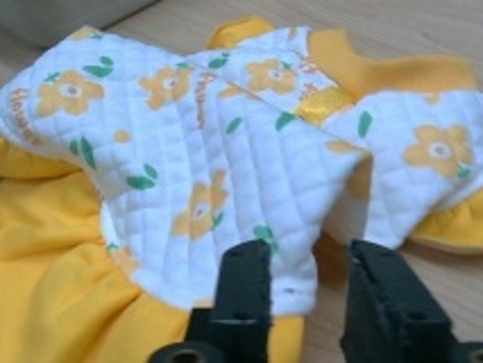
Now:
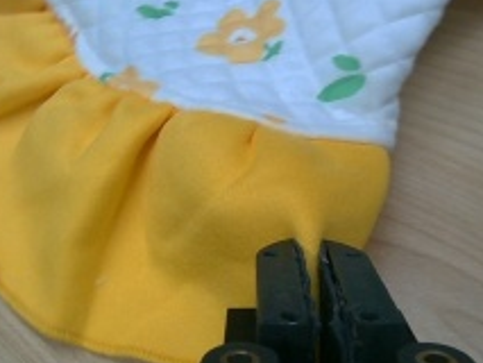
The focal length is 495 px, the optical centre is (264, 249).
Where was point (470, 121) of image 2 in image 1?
[449, 292]
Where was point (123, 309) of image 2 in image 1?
out of view
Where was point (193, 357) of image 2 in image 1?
out of view
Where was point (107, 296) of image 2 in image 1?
out of view
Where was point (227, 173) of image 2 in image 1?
hidden
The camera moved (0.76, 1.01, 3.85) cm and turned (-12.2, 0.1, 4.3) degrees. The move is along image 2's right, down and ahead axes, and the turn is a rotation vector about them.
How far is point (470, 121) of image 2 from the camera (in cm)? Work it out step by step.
In image 1: (449, 292)
Lens distortion: small
Corrected for the turn = (449, 292) rotated by (12.2, -0.1, -4.3) degrees = (448, 172)
Shift in y = 172 − 121 = 51 px
Pixels from centre = 172 − 249 = -77 px
Depth = (focal length × move down − pixels from centre × move ahead) ÷ shift = (495 × 1.01 − (-77) × 3.85) ÷ 51 = (499.95 − (-296.45)) ÷ 51 = 796.4 ÷ 51 = 15.6 cm
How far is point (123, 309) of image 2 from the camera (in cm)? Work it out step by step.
In image 1: out of view, so can't triangulate
Estimated depth ≈ 12.7 cm
